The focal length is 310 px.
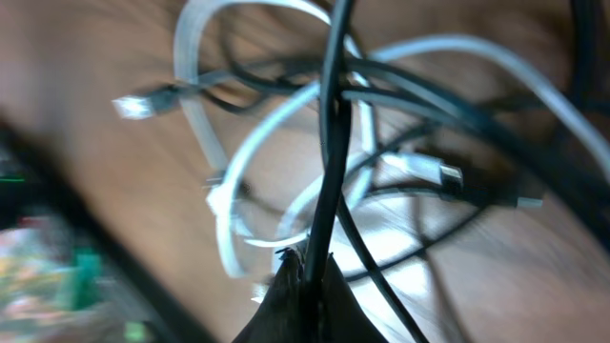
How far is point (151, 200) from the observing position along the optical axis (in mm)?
244

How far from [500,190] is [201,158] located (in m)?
0.162

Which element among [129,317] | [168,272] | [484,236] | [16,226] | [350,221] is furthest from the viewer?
[16,226]

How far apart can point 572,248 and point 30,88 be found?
45.1 centimetres

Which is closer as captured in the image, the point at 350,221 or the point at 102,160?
the point at 350,221

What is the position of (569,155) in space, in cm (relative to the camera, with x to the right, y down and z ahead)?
(8.6, -0.5, 9.8)

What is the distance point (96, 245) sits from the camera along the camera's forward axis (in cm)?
29.3

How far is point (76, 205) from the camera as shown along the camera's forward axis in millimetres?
324

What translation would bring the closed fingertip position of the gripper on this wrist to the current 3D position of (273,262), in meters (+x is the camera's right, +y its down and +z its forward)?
(-0.017, 0.021, 0.090)

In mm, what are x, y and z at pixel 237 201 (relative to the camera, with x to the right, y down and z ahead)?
(-39, 19, 189)

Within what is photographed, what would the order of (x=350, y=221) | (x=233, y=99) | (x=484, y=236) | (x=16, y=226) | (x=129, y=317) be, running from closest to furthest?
(x=484, y=236) < (x=350, y=221) < (x=233, y=99) < (x=129, y=317) < (x=16, y=226)

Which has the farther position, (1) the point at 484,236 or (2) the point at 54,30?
(2) the point at 54,30

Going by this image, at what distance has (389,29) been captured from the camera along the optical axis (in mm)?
120

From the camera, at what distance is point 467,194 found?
118 mm

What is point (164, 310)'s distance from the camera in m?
0.261

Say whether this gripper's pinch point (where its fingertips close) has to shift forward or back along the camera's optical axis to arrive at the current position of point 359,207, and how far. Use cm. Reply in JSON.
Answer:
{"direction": "forward", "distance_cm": 5.0}

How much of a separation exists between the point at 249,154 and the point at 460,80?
4.36 inches

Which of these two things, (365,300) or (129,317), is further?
(129,317)

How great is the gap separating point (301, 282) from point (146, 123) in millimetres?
196

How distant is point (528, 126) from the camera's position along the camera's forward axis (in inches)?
4.05

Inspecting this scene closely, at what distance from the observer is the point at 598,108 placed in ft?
0.303

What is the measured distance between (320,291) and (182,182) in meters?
0.169

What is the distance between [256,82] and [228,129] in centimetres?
3.6

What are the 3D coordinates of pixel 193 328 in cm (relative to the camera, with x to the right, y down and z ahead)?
(-8.9, 13.0, 25.2)

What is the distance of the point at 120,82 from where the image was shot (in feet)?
0.753

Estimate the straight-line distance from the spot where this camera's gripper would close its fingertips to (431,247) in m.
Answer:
0.065

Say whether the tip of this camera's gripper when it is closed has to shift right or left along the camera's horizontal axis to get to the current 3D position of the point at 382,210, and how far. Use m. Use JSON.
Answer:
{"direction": "right", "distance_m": 0.036}
